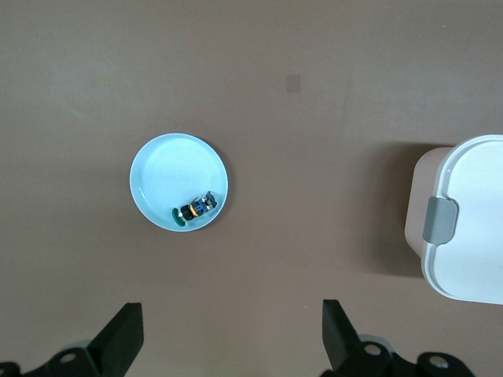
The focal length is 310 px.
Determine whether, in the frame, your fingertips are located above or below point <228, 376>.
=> The fingertips appear above point <228, 376> in the frame.
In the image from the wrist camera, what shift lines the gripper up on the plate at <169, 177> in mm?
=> The lateral and vertical move bringing the gripper in line with the plate at <169, 177> is 151 mm left and 54 mm up.
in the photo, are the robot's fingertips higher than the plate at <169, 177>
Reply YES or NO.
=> NO.
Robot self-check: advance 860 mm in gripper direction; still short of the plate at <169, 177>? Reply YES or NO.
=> NO.
